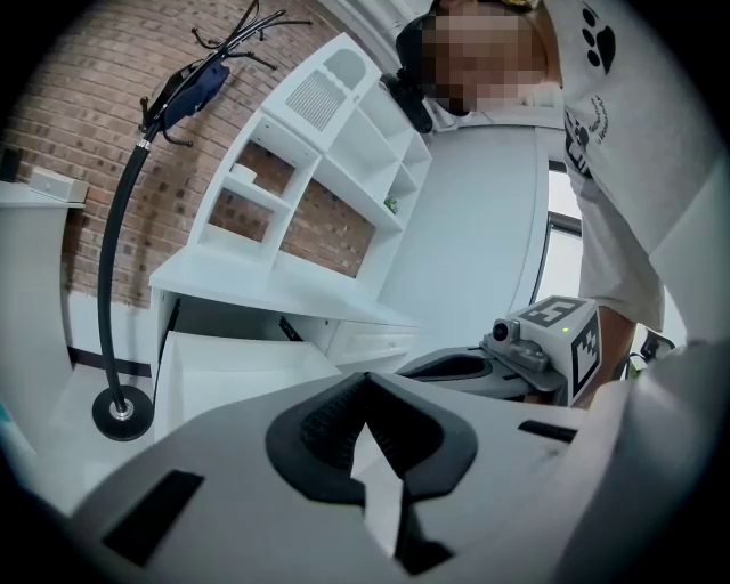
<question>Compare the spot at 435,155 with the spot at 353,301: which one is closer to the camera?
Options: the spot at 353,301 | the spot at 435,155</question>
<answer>the spot at 353,301</answer>
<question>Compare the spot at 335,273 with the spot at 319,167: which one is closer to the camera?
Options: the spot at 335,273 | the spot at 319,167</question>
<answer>the spot at 319,167</answer>
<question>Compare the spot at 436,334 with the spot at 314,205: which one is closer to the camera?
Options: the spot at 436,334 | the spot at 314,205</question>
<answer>the spot at 314,205</answer>
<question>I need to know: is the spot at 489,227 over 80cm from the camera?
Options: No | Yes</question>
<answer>Yes</answer>
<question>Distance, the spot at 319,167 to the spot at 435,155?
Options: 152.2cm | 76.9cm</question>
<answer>152.2cm</answer>
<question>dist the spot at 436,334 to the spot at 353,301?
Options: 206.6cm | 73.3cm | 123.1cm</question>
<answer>73.3cm</answer>
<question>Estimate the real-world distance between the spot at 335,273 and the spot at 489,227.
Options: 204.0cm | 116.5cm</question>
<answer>116.5cm</answer>
